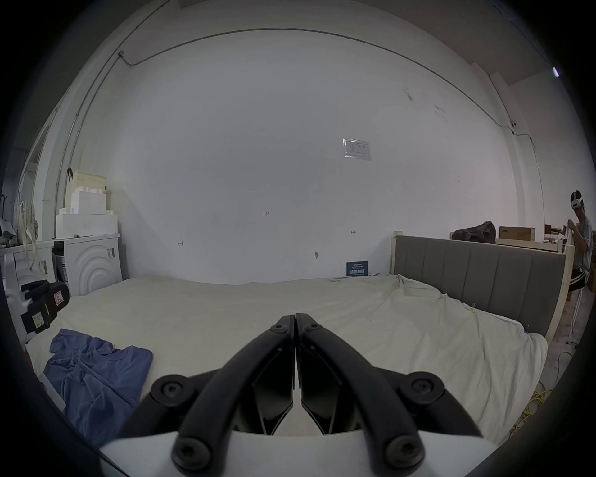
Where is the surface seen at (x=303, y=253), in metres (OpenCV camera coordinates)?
(0.036, 0.097, 1.199)

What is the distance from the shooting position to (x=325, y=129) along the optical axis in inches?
45.50

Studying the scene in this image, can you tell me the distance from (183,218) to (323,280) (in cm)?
107.3

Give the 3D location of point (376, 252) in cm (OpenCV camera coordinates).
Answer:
(59.7, 10.0, 126.3)

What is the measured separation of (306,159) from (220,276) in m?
1.013

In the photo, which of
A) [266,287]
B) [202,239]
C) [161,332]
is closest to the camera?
[161,332]

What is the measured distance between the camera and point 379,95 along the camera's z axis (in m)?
1.180

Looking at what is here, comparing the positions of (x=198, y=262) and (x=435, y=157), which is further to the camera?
(x=435, y=157)

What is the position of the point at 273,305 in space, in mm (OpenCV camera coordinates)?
(-111, 305, 771)

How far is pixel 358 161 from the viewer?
1.202 metres

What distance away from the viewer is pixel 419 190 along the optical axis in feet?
4.199

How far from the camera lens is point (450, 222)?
4.449 feet

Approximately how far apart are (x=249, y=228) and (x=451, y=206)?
1933 millimetres

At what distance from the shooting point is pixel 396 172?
1243 millimetres

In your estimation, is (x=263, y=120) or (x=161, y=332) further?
(x=263, y=120)

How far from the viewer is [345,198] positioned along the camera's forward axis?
47.56 inches

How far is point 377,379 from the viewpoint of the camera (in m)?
0.045

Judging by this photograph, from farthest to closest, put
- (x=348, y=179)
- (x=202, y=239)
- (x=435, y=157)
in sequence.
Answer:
(x=435, y=157) > (x=348, y=179) > (x=202, y=239)

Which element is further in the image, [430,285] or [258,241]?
[258,241]

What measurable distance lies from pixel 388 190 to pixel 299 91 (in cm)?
107.7

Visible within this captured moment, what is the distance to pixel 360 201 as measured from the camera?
1222 millimetres

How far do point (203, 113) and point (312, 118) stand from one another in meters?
0.858

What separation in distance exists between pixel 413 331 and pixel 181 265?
1.411m
